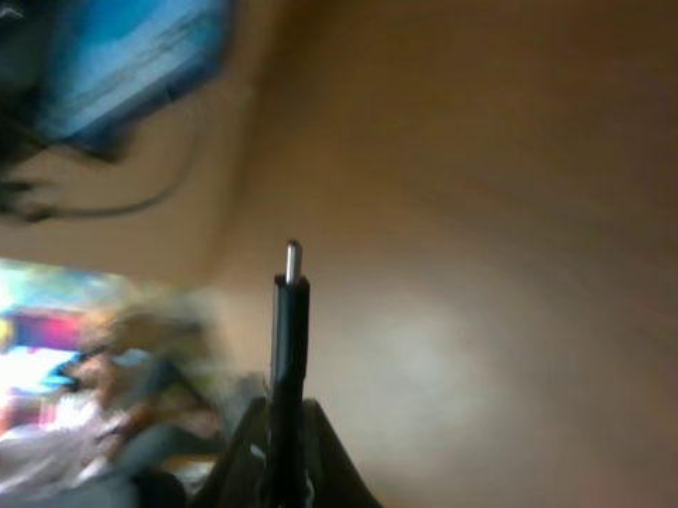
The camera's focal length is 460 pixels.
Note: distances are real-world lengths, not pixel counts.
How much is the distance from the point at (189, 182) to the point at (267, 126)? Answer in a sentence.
In the real scene, the point at (189, 182) and the point at (267, 126) are separated by 194 millimetres, point to point.
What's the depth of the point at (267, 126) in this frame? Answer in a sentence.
Seen from the camera, the point at (267, 126) lies at a depth of 721 millimetres.
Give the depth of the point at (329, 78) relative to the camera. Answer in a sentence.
Looking through the camera, the point at (329, 78) is about 550 millimetres away.
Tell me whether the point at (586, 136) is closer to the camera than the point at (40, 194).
yes
